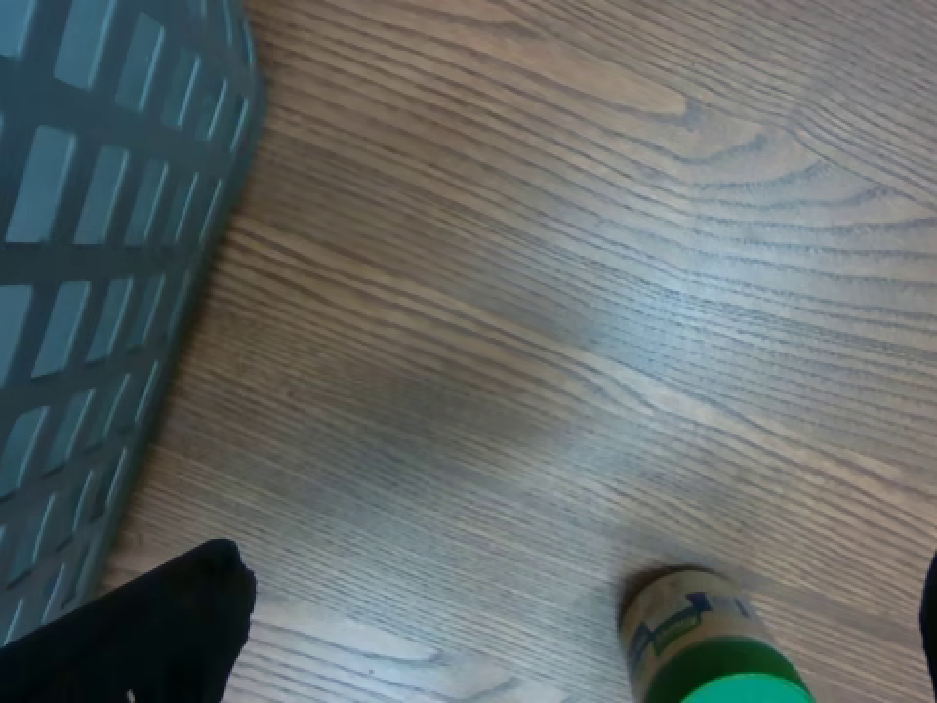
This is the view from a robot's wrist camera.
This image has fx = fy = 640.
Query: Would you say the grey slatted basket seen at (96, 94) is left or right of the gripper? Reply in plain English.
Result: The lateral correction needed for the grey slatted basket seen at (96, 94) is to the left.
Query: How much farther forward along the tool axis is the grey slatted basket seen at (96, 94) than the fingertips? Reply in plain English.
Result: The grey slatted basket seen at (96, 94) lies ahead of the gripper tips, along the gripper axis, by 3.4 inches.
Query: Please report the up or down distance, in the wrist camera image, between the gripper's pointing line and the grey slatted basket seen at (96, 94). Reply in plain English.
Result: According to the wrist camera, the grey slatted basket seen at (96, 94) sits relative to the claw's center line at 2.4 inches up.
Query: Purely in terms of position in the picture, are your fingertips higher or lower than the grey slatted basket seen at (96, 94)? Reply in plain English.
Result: In the picture, the fingertips appear lower than the grey slatted basket seen at (96, 94).
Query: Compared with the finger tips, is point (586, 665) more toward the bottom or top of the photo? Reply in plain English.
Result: Point (586, 665) is closer to the bottom edge than the finger tips.
